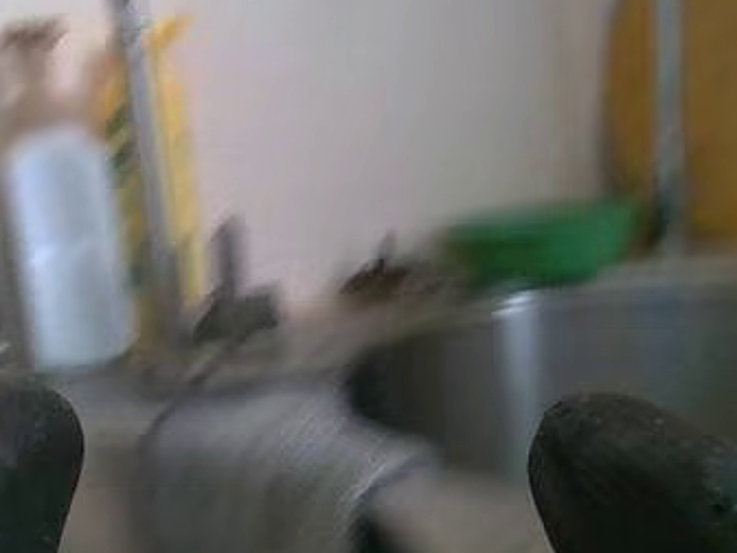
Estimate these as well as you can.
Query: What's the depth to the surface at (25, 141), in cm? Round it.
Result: 47 cm.
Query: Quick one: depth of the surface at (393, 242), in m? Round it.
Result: 0.71 m.
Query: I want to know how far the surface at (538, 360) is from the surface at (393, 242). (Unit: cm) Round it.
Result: 15 cm.
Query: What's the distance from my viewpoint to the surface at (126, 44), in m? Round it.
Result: 0.44 m.
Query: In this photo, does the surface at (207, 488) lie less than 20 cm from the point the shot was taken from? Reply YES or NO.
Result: NO.
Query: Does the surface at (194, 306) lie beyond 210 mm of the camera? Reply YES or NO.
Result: YES.
